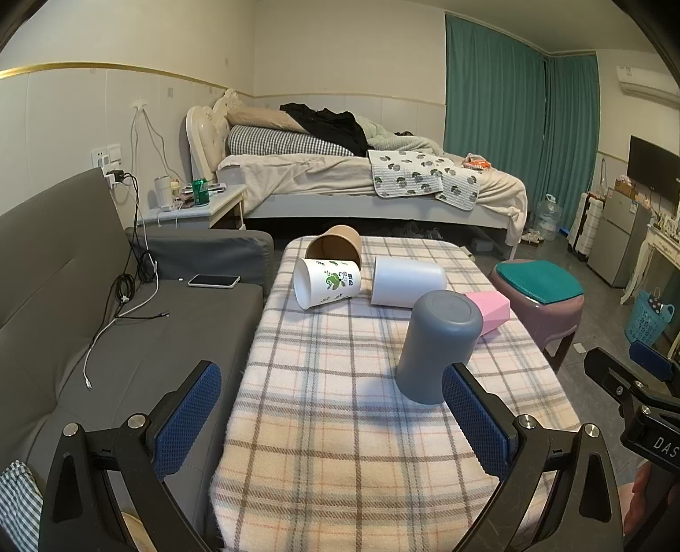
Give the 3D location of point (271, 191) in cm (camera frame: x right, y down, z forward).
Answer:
(-37.8, -47.6, 144.0)

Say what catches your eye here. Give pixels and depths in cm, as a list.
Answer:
- pink faceted cup [490,312]: 30.4 cm
- plaid-covered table [341,453]: 20.1 cm
- printed white cup [327,282]: 35.8 cm
- brown paper cup [334,247]: 43.3 cm
- plain white cup [407,281]: 35.7 cm
- grey cup [437,345]: 21.4 cm

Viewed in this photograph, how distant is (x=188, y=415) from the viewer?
0.07 metres

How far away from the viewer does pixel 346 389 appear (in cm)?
26.5

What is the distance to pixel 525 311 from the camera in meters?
0.51

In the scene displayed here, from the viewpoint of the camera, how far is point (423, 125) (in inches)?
101.60

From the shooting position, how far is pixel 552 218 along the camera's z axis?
2.11 metres

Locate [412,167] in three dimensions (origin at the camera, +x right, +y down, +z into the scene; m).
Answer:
(0.416, -0.622, 1.427)

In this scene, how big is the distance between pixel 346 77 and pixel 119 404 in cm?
310.1

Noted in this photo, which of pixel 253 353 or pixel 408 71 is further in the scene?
pixel 408 71

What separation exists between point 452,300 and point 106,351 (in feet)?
2.54

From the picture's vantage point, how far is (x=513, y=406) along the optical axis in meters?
0.23

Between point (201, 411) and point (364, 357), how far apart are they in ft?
0.80

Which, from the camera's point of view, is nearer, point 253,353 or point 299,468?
point 299,468

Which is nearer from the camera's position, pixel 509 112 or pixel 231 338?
pixel 231 338

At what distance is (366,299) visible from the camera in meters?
0.41

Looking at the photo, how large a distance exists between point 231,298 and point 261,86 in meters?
2.67

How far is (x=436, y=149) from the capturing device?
5.566 ft
